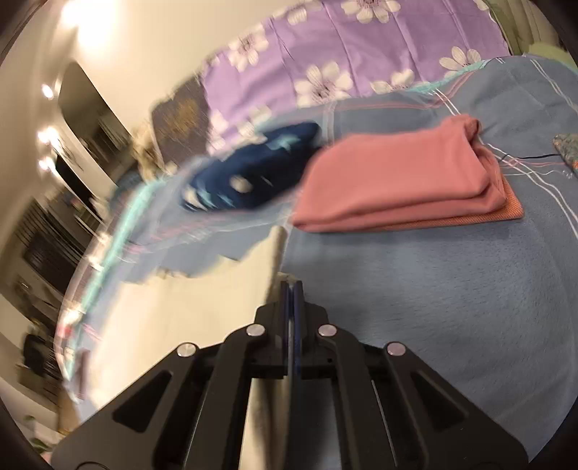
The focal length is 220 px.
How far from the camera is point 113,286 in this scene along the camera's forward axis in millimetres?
517

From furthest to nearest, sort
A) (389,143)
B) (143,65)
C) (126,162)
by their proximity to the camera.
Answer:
(126,162), (143,65), (389,143)

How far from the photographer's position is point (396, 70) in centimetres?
55.9

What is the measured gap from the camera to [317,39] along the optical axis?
0.628 m

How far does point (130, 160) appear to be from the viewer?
281.8 centimetres

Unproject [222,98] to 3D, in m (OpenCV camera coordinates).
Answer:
(-0.328, -0.635, 0.912)

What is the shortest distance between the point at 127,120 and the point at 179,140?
0.878 metres

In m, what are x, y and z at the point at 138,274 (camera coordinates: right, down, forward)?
(-0.338, 0.102, 0.405)

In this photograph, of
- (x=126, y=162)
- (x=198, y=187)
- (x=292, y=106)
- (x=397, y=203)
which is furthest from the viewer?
(x=126, y=162)

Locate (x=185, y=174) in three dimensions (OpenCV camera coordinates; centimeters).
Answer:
(-39.8, -20.7, 76.3)

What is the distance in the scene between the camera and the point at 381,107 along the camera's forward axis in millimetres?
427

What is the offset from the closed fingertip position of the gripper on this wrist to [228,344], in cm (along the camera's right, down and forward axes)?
(-2.2, 0.3, -6.2)

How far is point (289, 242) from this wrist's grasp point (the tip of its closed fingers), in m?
0.103

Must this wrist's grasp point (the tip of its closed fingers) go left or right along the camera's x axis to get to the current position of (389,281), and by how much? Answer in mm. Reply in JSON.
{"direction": "right", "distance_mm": 72}

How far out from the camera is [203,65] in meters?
0.889

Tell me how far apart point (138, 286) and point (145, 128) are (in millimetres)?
1377

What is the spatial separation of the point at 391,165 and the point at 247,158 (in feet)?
0.683

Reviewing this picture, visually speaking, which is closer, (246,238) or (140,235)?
(246,238)

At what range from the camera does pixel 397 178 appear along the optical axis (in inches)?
6.48

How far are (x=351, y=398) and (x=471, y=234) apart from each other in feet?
0.510

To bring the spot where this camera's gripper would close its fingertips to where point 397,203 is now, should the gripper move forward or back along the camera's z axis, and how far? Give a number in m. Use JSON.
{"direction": "forward", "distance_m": 0.026}

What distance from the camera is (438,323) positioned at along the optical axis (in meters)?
0.107

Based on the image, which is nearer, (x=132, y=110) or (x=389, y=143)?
(x=389, y=143)

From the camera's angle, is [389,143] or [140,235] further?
[140,235]

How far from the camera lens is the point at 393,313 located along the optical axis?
0.425 feet

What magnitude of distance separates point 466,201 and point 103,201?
3.735 metres

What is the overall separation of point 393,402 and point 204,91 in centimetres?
128.5
